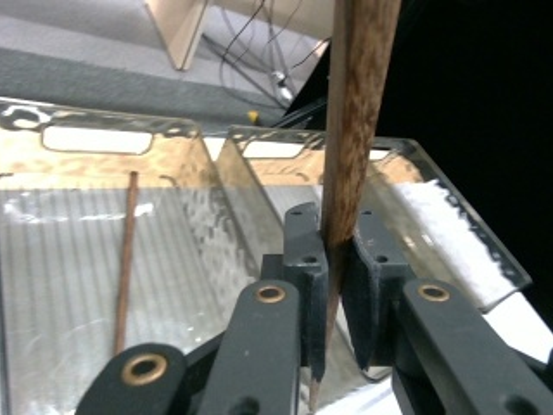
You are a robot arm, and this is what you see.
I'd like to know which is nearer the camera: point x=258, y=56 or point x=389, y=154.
point x=389, y=154

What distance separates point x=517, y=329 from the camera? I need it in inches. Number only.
20.2

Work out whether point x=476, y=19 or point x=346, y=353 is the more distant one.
point x=476, y=19

